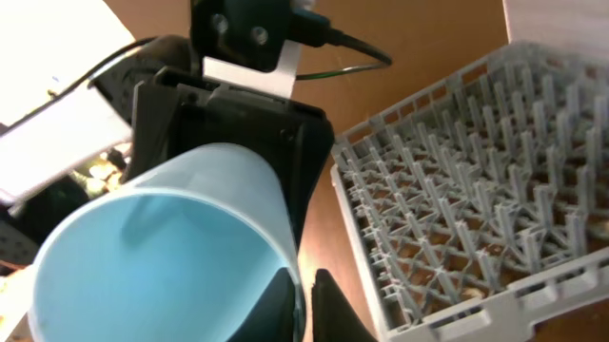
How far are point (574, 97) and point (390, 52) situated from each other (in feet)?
1.32

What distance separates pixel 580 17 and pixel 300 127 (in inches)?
28.38

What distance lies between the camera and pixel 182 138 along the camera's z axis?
0.17 meters

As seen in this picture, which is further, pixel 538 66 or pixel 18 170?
pixel 538 66

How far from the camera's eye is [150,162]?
0.471ft

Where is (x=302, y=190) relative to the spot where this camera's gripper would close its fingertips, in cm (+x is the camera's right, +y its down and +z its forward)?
(0.0, -2.4, 7.0)

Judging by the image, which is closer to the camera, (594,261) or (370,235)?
(594,261)

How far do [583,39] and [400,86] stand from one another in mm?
371

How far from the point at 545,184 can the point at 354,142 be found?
38.6 cm

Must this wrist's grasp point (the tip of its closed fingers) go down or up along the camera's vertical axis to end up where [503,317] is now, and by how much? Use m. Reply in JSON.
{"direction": "down", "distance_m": 0.128}

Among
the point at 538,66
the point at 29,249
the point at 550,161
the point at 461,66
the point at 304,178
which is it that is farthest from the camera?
the point at 461,66

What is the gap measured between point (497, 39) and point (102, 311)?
0.96m

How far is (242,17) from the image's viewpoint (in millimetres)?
145

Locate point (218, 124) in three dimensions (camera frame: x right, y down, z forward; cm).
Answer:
(-4.5, -2.4, 16.6)

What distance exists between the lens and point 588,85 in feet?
1.66

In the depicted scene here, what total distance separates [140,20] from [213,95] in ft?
1.97

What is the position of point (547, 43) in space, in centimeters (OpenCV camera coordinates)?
(56.2, -29.0, 69.8)

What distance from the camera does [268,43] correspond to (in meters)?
0.15

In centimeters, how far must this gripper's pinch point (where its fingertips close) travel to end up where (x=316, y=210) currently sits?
65.6

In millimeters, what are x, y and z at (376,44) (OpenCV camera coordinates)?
(189, -320, 781)

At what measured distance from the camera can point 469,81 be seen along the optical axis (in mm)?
693

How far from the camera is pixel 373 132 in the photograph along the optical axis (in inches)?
28.82

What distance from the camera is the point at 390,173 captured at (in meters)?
0.68

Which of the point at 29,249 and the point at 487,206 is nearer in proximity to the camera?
the point at 29,249

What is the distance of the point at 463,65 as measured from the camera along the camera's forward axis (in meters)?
0.80

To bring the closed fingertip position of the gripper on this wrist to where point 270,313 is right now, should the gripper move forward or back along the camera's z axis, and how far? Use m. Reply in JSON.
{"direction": "back", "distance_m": 0.030}

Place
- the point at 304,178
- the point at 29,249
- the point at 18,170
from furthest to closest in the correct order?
the point at 29,249 → the point at 18,170 → the point at 304,178
